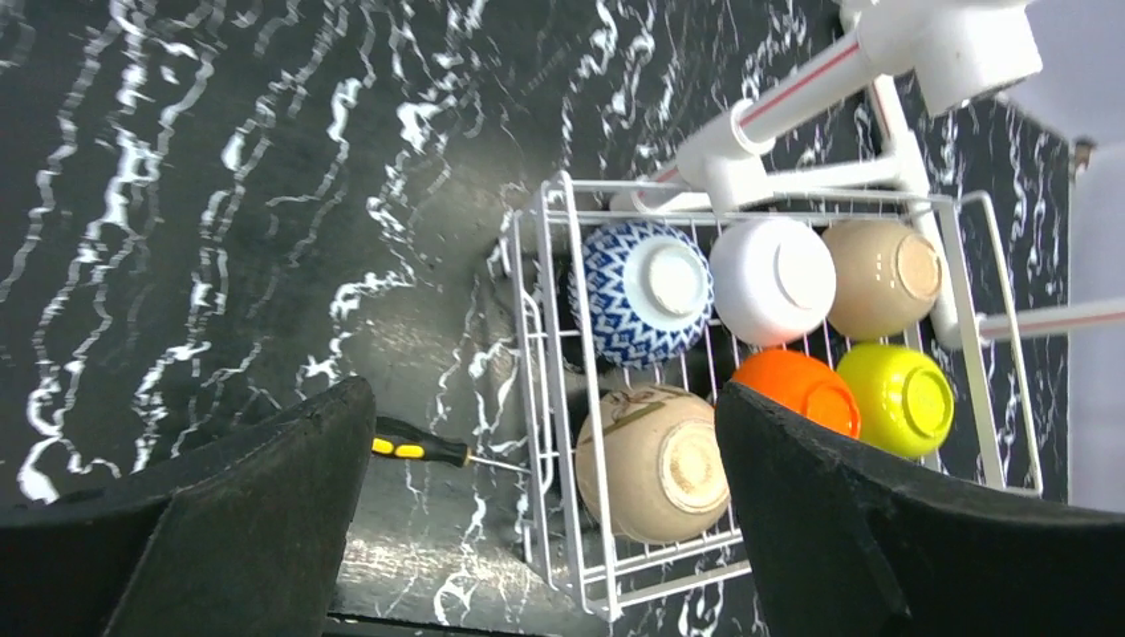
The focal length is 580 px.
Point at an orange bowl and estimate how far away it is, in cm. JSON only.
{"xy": [783, 374], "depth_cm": 44.9}
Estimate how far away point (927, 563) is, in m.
0.066
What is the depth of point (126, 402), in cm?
34.9
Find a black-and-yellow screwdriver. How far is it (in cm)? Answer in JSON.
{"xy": [403, 443], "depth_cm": 38.5}
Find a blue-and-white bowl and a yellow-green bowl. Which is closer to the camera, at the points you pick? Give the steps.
Blue-and-white bowl: pixel (650, 285), depth ≈ 38.4 cm
Yellow-green bowl: pixel (896, 381), depth ≈ 47.7 cm
Compare the depths: 38.4 < 47.7
Closer to the camera: blue-and-white bowl
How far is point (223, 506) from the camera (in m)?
0.081
